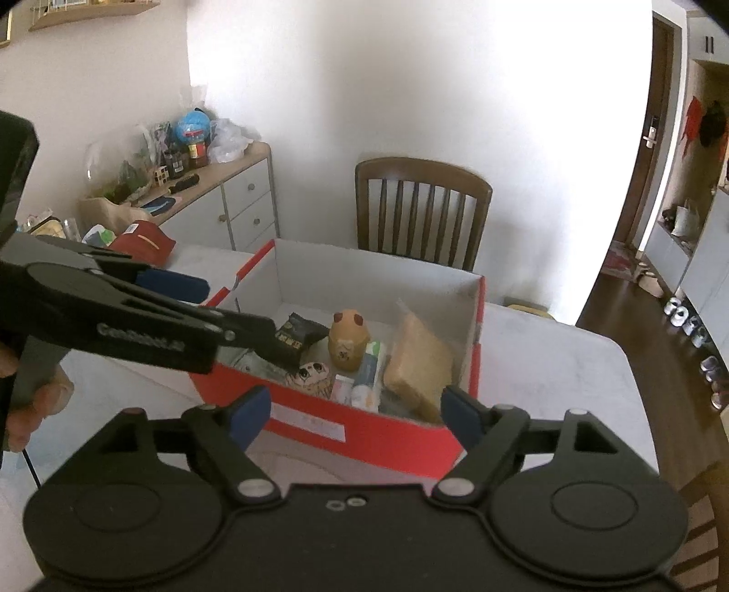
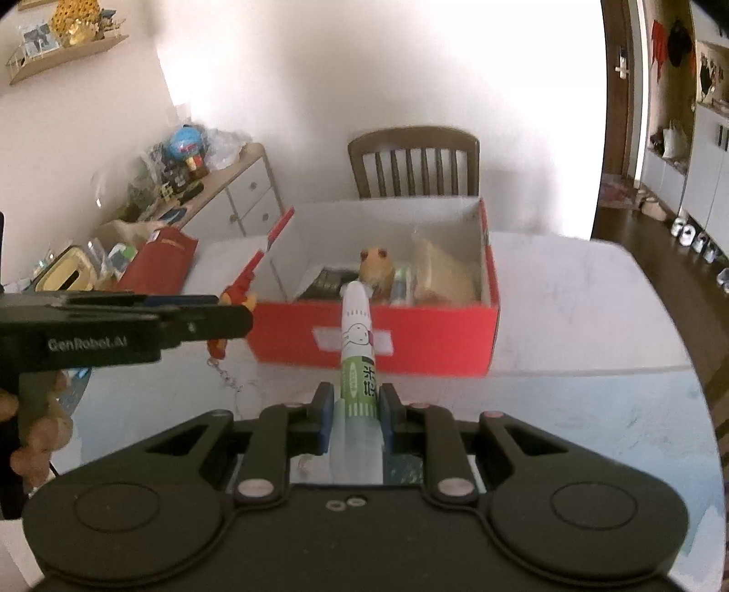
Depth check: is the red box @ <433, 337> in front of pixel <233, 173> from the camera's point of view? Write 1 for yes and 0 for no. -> 1
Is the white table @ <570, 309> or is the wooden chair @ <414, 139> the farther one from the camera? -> It's the wooden chair.
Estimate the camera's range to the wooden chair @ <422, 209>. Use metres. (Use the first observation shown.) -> It's 1.105m away.
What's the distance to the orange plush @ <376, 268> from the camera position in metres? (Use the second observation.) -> I'd estimate 0.406m.
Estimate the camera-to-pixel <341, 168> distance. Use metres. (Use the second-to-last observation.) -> Estimated at 1.104m.
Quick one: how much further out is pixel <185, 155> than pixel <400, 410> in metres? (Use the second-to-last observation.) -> My estimate is 0.656m.
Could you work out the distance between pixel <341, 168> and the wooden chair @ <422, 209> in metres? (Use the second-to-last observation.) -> They're about 0.313m apart.
